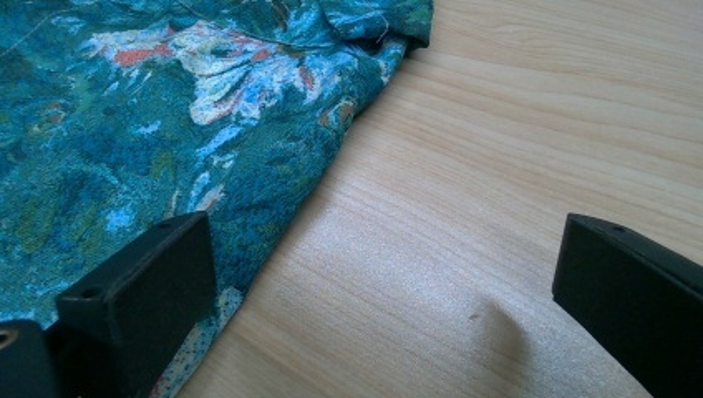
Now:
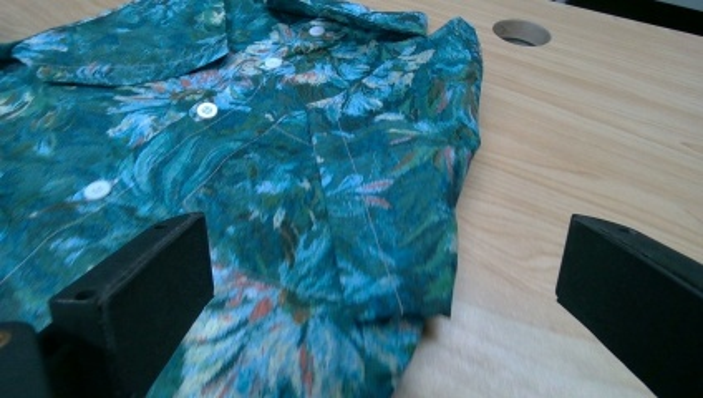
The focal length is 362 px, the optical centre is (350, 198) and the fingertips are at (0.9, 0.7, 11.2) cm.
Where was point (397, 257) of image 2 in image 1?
[380, 2]
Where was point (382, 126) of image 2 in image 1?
out of view
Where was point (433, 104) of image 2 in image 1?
out of view
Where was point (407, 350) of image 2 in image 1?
[393, 56]
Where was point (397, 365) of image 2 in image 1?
[385, 63]
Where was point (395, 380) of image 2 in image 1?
[384, 77]
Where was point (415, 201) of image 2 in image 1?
out of view
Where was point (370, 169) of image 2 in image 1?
out of view
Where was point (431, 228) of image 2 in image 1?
out of view
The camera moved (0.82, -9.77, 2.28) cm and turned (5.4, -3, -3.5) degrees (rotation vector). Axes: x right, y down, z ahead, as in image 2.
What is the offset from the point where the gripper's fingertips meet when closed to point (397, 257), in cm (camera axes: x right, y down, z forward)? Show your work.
Match in image 1: (380, 2)
Lens distortion: small
With the camera's turn undone = (380, 2) rotated by (-5.4, 3, 3.5) degrees = (408, 46)
Parallax in y = 46 - 257 = -211 px
Pixels from centre = 46 - 198 = -152 px
Depth = (focal length * move down - pixels from centre * move ahead) / parallax = (362 * (-9.77) - (-152) * 2.28) / (-211) = (-3536.74 - (-346.56)) / (-211) = -3190.18 / (-211) = 15.1 cm
Right of the camera = (x - centre x) * depth / focal length = (397 - 350) * 15.1 / 362 = 2.0 cm
Down from the camera = (y - centre y) * depth / focal length = (257 - 198) * 15.1 / 362 = 2.5 cm
Offset = (right, down, depth) - fingertips = (2.0, 2.5, 15.1) - (0.9, 0.7, 11.2) = (1.1, 1.8, 3.9) cm
Is that point where the fingertips would close? no
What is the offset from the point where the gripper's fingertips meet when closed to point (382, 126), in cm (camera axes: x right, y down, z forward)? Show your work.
Match in image 1: out of view, so can't triangulate
Depth: about 21.2 cm
Right of the camera = (x - centre x) * depth / focal length = (382 - 350) * 21.2 / 362 = 1.9 cm
Down from the camera = (y - centre y) * depth / focal length = (126 - 198) * 21.2 / 362 = -4.2 cm
Offset = (right, down, depth) - fingertips = (1.9, -4.2, 21.2) - (0.9, 0.7, 11.2) = (1.0, -4.9, 10.0) cm
Is that point where the fingertips would close? no
